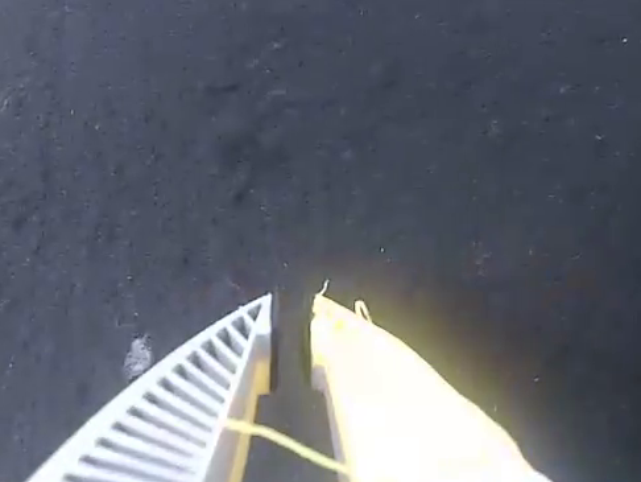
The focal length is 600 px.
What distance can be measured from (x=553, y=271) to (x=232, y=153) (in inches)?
4.72

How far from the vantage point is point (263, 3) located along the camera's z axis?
258 millimetres

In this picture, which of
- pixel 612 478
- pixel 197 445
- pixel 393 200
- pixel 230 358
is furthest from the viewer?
pixel 393 200

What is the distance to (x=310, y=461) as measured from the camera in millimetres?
171

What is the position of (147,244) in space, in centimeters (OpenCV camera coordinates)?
(-6.1, 0.1, 21.3)

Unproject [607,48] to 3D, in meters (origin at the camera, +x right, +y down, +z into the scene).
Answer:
(0.105, -0.070, 0.215)

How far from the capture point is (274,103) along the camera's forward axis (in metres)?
0.231

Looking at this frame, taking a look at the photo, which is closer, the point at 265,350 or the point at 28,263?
the point at 265,350

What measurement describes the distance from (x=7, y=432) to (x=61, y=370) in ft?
0.077

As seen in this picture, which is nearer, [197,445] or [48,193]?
[197,445]

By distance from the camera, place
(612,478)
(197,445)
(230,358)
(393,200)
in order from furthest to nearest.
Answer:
(393,200)
(612,478)
(230,358)
(197,445)

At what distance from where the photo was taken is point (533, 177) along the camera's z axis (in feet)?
0.646

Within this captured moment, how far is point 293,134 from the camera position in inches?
8.80

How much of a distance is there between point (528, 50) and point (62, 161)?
18.4 cm

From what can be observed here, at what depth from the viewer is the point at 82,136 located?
0.795 feet

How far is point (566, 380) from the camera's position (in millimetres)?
168

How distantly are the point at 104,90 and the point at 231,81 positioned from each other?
0.055 meters

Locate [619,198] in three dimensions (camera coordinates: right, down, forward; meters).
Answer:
(0.095, -0.013, 0.188)

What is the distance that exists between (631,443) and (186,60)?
0.210 m

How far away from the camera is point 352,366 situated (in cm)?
11.0

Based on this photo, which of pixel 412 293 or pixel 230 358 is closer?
pixel 230 358

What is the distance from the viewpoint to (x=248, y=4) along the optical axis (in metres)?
0.259

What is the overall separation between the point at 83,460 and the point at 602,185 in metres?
0.169
